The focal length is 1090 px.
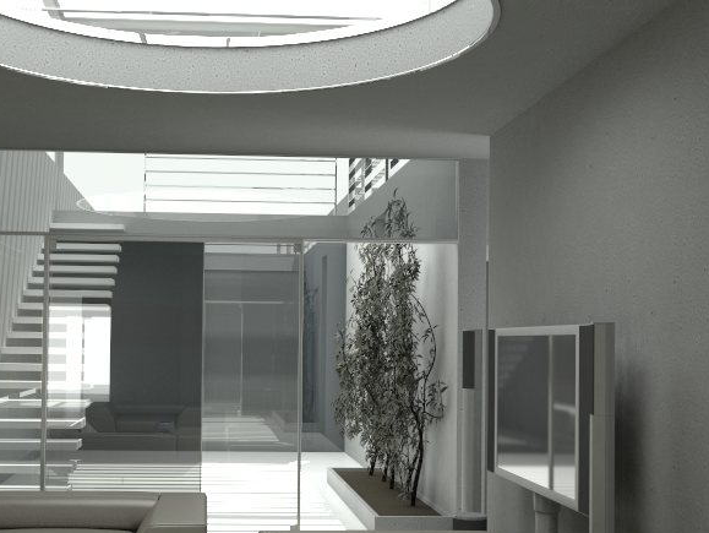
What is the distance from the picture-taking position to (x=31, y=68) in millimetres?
5292

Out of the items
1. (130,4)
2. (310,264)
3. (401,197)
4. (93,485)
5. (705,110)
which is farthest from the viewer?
(310,264)

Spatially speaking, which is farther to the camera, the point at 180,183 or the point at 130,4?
the point at 180,183

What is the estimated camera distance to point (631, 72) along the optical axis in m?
4.73

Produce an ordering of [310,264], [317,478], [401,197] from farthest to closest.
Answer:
[310,264] → [317,478] → [401,197]

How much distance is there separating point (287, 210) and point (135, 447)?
1.96 metres

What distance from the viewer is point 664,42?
4.41 m

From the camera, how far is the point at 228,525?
7.39 meters

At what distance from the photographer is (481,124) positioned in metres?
6.64

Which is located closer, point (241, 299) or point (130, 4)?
point (130, 4)

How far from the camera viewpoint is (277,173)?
764 cm

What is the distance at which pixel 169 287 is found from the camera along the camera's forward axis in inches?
293

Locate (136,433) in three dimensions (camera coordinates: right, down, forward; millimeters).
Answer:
(-1499, 1147, 7347)

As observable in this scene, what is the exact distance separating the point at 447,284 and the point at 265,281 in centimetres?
142

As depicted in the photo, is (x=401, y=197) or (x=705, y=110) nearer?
(x=705, y=110)

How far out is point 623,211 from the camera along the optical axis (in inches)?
188

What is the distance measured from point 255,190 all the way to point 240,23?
2249mm

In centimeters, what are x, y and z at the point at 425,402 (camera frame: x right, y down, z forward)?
(57, 110, 878)

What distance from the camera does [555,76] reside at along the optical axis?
18.0 feet

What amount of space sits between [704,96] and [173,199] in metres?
4.30

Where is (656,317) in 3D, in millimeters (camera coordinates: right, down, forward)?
(1186, 206, 4393)

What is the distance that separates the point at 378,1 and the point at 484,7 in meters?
0.64

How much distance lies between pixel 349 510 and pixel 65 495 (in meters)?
3.89
